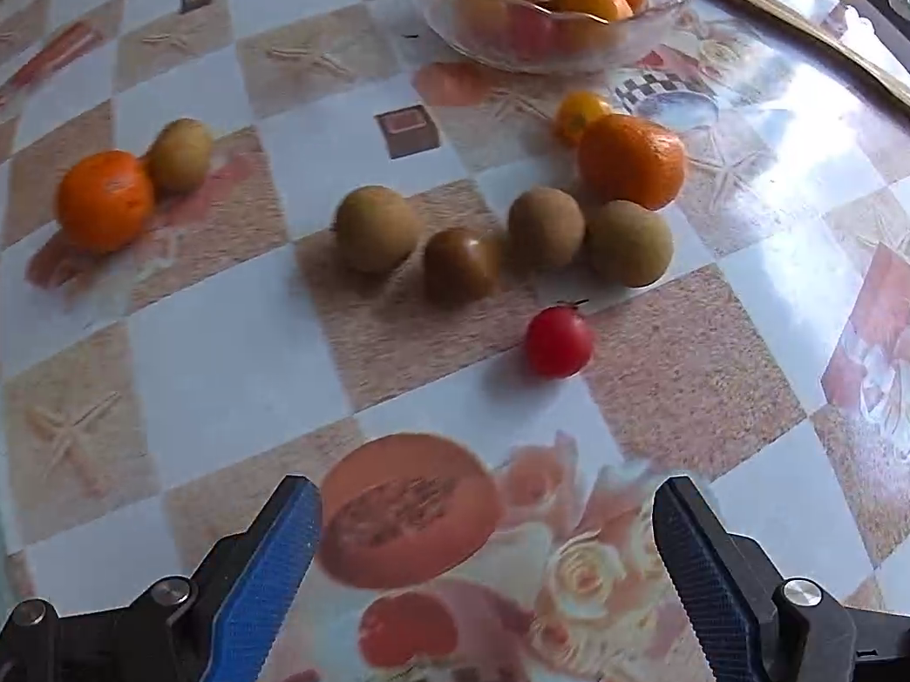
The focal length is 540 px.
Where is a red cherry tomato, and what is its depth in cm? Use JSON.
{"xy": [556, 337], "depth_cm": 14.7}
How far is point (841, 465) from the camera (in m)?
0.153
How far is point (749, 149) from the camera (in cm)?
20.3
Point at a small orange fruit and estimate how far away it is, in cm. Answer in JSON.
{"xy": [105, 195], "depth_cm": 14.3}
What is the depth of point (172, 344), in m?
0.154
